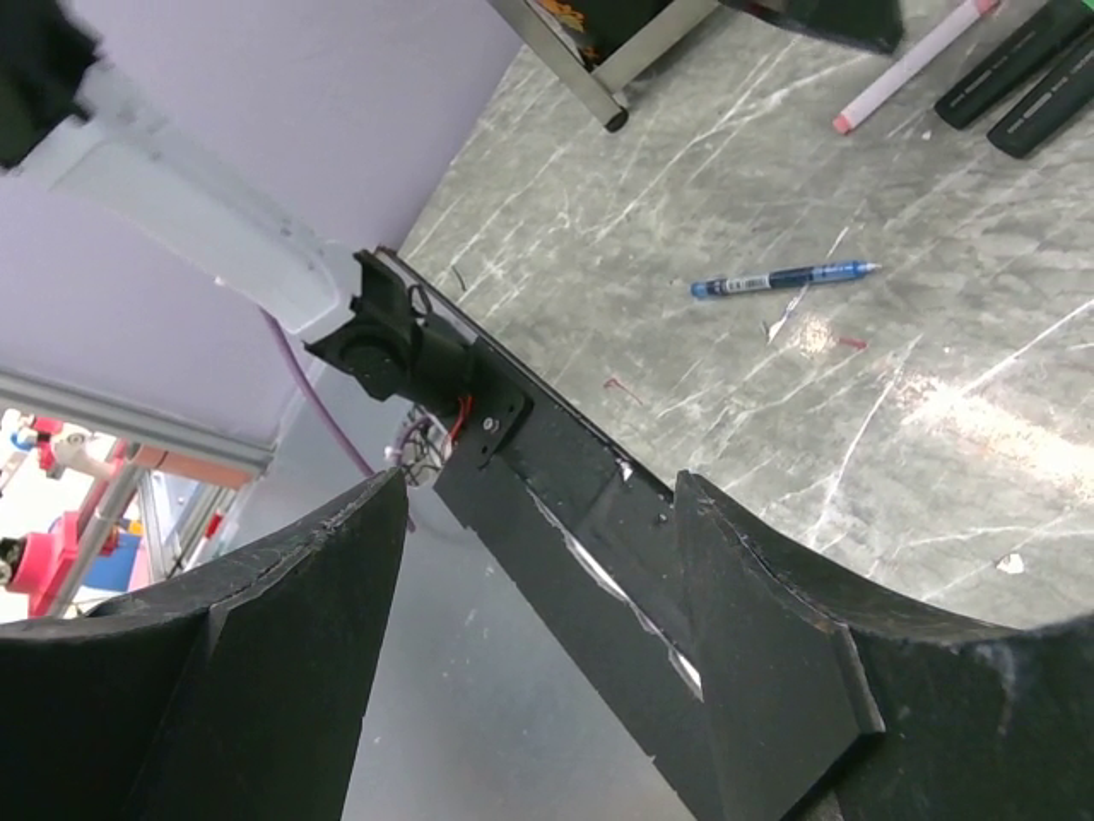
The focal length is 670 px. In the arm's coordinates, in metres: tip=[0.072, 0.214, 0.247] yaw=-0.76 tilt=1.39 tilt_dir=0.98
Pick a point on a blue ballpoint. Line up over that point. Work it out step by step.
Blue ballpoint: pixel (838, 272)
Spot straight below the gripper: (900, 615)
Error right in the picture ≈ 0.007 m, after correcting for the viewing angle (in raw pixels, the point is left of the landing spot)
Error up in the picture ≈ 0.189 m
Picture right, in the arm's axes = (cos(yaw), sin(yaw)) = (cos(-0.76), sin(-0.76)) = (0.725, -0.689)
Picture up, in the arm's axes = (-sin(yaw), cos(yaw)) = (0.689, 0.725)
Move = error right × picture right + error up × picture up = 0.007 × (0.725, -0.689) + 0.189 × (0.689, 0.725) = (0.135, 0.132) m
Target = tip + move = (0.072, 0.214) + (0.135, 0.132) = (0.207, 0.346) m
Length of the move = √(0.135² + 0.132²) = 0.189 m
Already lined up (within 0.02 m)? 0.189 ≥ 0.02, so no
